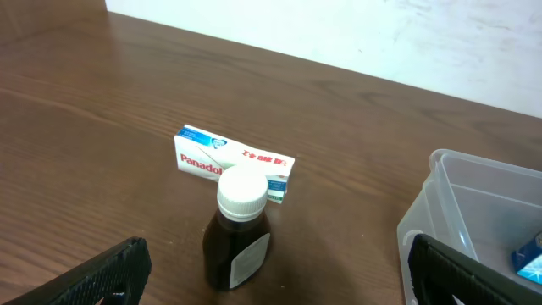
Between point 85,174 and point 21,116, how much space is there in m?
0.144

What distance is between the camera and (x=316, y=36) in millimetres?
554

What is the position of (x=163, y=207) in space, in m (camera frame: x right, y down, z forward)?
(-0.110, 0.054, 0.275)

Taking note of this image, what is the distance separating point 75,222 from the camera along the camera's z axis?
0.250m

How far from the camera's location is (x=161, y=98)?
0.412 metres

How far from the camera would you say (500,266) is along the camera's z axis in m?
0.277

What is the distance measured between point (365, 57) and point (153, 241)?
1.664 ft

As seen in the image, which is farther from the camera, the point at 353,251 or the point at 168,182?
the point at 168,182

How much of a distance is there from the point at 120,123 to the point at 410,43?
51.7 centimetres

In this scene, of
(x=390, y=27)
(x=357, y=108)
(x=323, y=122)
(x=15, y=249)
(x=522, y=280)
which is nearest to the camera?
(x=15, y=249)

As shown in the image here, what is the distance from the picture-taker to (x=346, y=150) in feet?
1.255

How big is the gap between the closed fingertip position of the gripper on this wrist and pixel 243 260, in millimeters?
112

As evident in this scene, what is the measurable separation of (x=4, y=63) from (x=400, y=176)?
61.1cm

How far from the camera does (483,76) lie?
525 millimetres

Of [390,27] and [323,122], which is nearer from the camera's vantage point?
[323,122]

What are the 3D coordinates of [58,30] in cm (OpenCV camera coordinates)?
(-41.9, -23.8, 53.0)

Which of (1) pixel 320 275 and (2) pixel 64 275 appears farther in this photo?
(1) pixel 320 275

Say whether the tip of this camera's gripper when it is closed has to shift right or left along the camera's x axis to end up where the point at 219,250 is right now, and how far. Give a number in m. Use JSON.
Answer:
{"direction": "left", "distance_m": 0.035}

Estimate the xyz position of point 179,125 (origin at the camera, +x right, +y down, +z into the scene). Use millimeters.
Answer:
(-126, -37, 371)

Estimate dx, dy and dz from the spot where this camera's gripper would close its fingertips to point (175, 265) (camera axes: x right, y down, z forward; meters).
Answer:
(-0.083, 0.062, 0.139)

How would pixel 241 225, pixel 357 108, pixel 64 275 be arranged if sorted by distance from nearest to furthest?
pixel 64 275
pixel 241 225
pixel 357 108

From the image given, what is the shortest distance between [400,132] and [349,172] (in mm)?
148

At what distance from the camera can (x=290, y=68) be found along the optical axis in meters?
0.550

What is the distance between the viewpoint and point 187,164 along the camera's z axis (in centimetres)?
29.9

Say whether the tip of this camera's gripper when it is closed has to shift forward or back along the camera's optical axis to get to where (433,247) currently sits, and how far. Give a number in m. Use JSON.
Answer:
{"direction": "back", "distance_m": 0.017}

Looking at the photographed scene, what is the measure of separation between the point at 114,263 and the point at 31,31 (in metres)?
0.638

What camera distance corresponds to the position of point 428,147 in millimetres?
416
